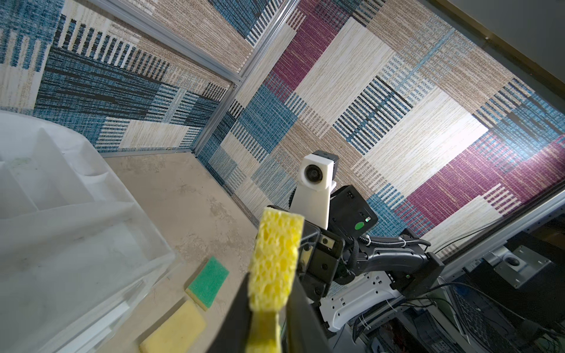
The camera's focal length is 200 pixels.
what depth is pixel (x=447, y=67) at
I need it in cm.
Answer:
63 cm
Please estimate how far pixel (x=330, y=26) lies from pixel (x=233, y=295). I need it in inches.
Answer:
35 in
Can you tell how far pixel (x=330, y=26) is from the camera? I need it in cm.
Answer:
71 cm
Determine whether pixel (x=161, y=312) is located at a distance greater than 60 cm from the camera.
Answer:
No
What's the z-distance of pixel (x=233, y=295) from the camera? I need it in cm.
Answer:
55 cm
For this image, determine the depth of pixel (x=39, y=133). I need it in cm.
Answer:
25 cm
